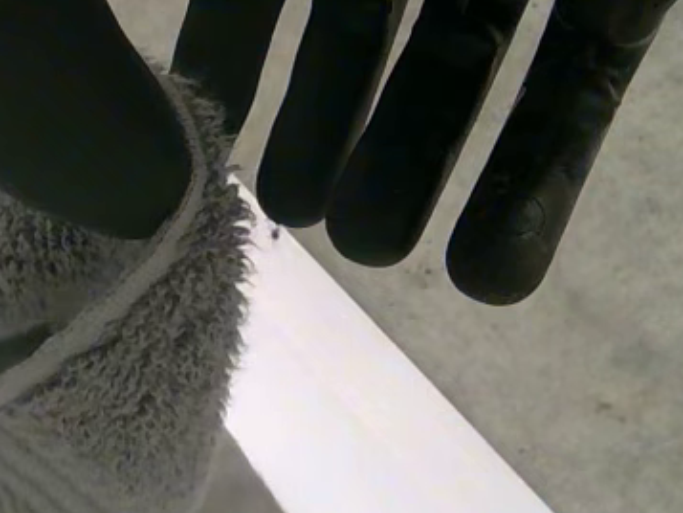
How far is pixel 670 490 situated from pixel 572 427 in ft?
0.316

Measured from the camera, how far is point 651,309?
68.3cm

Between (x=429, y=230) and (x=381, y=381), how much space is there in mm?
159

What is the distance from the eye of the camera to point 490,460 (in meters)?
0.722

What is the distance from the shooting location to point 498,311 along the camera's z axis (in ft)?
2.405

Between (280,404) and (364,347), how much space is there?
183 mm

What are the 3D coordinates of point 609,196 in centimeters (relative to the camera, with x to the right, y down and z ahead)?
(23.2, -5.2, 68.5)

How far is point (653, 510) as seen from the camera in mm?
702

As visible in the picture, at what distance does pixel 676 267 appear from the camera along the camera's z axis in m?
0.672

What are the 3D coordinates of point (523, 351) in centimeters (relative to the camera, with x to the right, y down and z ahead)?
(17.0, 9.0, 72.9)

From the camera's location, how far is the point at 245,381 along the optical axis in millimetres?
538

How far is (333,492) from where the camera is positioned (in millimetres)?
519

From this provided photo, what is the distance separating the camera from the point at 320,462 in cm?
53.3

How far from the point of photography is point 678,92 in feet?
2.155

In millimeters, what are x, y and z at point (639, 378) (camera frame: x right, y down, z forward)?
(263, 108, 693)
